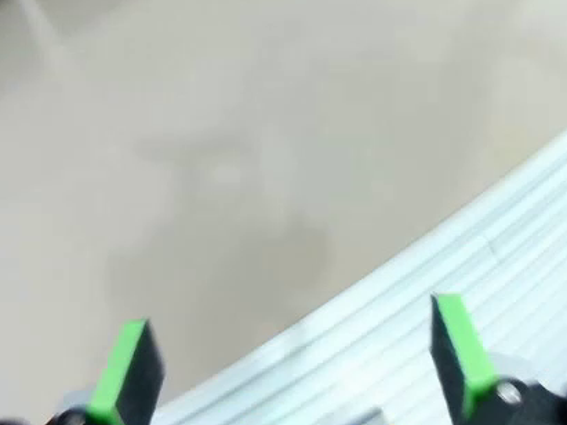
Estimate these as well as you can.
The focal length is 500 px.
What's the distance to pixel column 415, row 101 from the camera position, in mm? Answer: 383
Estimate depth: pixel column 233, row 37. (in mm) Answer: 355
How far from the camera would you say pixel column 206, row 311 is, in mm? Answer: 374
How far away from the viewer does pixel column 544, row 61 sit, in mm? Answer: 400
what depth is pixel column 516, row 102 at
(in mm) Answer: 399
